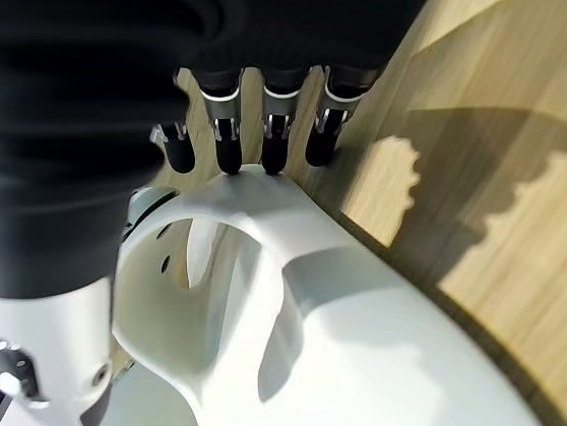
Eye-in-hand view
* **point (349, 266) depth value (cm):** 9.8
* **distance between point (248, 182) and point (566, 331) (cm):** 11.1
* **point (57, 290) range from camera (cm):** 5.9
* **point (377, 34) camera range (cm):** 7.2
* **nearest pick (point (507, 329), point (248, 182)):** point (507, 329)
